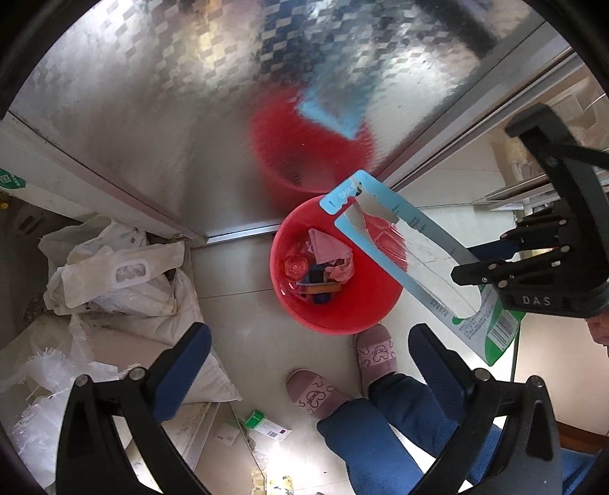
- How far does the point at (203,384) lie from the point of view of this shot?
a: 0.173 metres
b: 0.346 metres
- b
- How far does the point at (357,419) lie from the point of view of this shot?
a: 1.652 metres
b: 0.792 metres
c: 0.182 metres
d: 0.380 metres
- d
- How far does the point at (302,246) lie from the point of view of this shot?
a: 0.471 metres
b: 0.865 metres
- a
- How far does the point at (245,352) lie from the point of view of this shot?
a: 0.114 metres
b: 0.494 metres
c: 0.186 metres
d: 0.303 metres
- b
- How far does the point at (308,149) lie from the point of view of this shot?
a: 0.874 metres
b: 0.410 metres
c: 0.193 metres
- c
